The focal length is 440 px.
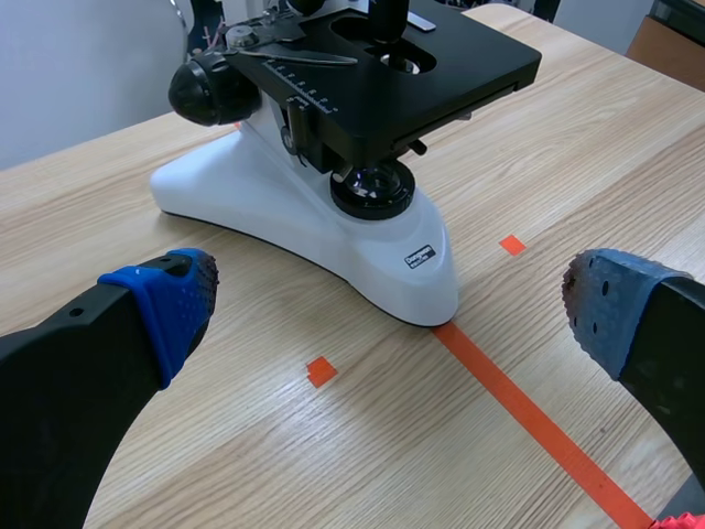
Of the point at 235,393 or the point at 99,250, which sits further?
the point at 99,250

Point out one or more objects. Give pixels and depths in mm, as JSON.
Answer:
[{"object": "microscope", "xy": [321, 211], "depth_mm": 341}]

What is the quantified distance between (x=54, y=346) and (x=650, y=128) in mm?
657

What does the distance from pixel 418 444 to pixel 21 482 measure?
267 mm

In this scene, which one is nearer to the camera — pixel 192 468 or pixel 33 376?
pixel 33 376

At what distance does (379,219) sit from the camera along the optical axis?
32.6 centimetres

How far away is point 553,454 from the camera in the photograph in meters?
0.294

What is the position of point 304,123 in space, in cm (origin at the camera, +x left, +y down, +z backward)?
(2.9, -8.3, -24.1)

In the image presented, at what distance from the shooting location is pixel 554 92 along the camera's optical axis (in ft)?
1.922

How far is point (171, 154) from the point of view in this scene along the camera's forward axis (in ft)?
1.599

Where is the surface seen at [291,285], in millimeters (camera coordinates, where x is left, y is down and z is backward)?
(56, 12, -378)

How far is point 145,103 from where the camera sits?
4.664 ft

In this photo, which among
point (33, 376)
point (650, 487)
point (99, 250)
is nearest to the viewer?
point (33, 376)

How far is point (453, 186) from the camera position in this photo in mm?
461

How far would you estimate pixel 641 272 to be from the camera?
3.38 inches

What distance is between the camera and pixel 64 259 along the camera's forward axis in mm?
392

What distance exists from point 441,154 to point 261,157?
0.704 ft

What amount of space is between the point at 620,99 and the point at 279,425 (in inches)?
23.67
